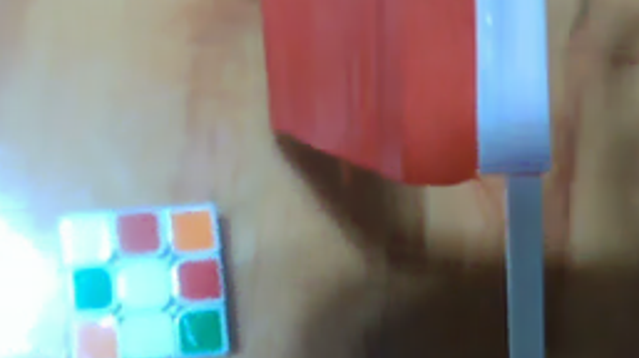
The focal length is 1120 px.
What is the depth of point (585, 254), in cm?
48.6
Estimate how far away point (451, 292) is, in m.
0.47
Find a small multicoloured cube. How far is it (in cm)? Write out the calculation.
Position in the image: (142, 254)
Edge pixels: (70, 292), (221, 278)
Size in pixels = sqrt((221 - 70)^2 + (292 - 278)^2) = 152 px
Physical size: about 5.2 cm
Depth = focal length * physical size / size in pixels = 1120 * 5.2 / 152 = 38.3 cm
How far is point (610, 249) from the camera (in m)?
0.49
